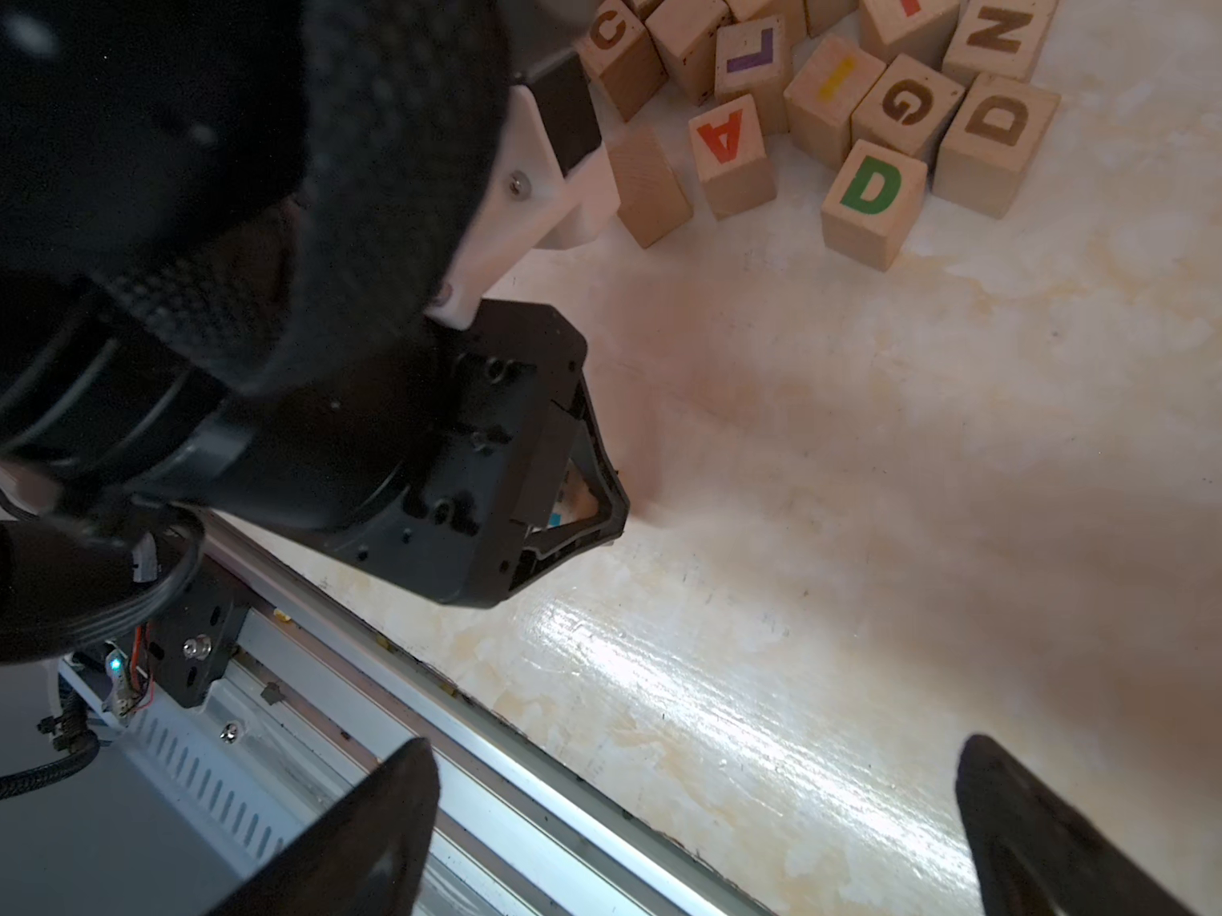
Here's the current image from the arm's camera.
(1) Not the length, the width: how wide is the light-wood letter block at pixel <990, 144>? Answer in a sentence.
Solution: The real-world width of the light-wood letter block at pixel <990, 144> is close to 30 mm.
